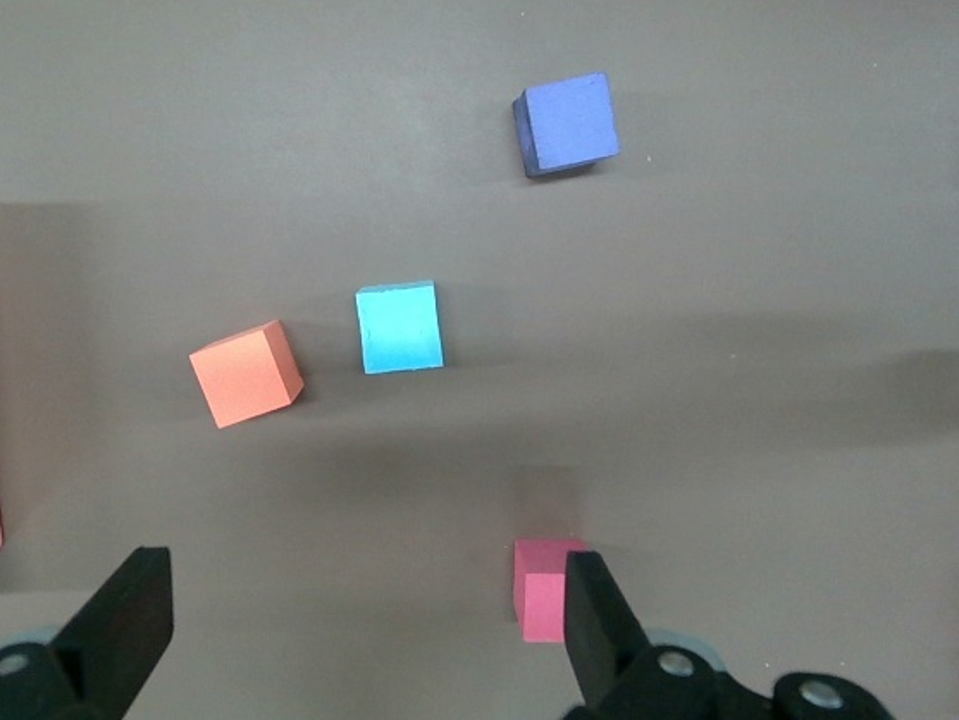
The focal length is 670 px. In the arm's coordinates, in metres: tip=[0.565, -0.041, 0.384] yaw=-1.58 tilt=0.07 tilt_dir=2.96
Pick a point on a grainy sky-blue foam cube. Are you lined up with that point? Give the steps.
Grainy sky-blue foam cube: at (398, 314)
Spot straight below the gripper: (404, 328)
Error right in the picture ≈ -0.004 m
Error up in the picture ≈ 0.011 m
Picture right, in the arm's axes = (cos(yaw), sin(yaw)) = (cos(-1.58), sin(-1.58)) = (-0.009, -1.000)
Picture up, in the arm's axes = (-sin(yaw), cos(yaw)) = (1.000, -0.009)
Move = error right × picture right + error up × picture up = -0.004 × (-0.009, -1.000) + 0.011 × (1.000, -0.009) = (0.011, 0.004) m
Target = tip + move = (0.565, -0.041) + (0.011, 0.004) = (0.576, -0.037) m
Distance to move = √(0.011² + 0.004²) = 0.012 m
Lined up (within 0.02 m)? 0.012 < 0.02, so yes
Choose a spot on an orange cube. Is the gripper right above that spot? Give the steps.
Orange cube: at (248, 374)
Spot straight below the gripper: (404, 328)
Error right in the picture ≈ -0.116 m
Error up in the picture ≈ -0.031 m
Picture right, in the arm's axes = (cos(yaw), sin(yaw)) = (cos(-1.58), sin(-1.58)) = (-0.009, -1.000)
Picture up, in the arm's axes = (-sin(yaw), cos(yaw)) = (1.000, -0.009)
Move = error right × picture right + error up × picture up = -0.116 × (-0.009, -1.000) + (-0.031) × (1.000, -0.009) = (-0.030, 0.116) m
Target = tip + move = (0.565, -0.041) + (-0.030, 0.116) = (0.535, 0.075) m
Distance to move = √((-0.030)² + 0.116²) = 0.120 m
Lined up (within 0.02 m)? 0.120 ≥ 0.02, so no
